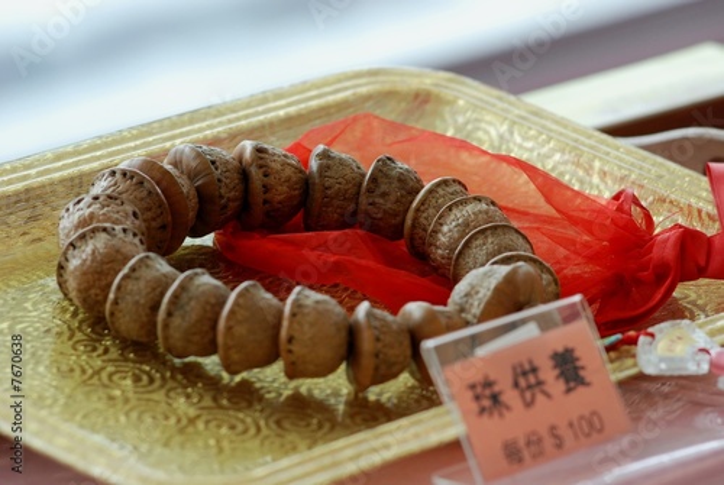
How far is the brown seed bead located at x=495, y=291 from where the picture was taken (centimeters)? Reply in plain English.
I'd estimate 34.6 cm.
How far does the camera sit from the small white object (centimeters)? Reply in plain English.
I'd say 35.4 cm.
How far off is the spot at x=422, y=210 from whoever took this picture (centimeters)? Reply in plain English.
About 39.1 cm.
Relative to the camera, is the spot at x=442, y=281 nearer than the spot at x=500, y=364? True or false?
False
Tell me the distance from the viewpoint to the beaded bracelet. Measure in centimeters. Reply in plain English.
Looks like 39.8 cm.
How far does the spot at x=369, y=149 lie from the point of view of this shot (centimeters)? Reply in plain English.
43.8 cm, roughly.
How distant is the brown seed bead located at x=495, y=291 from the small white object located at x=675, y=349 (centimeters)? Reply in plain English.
~3.6 cm
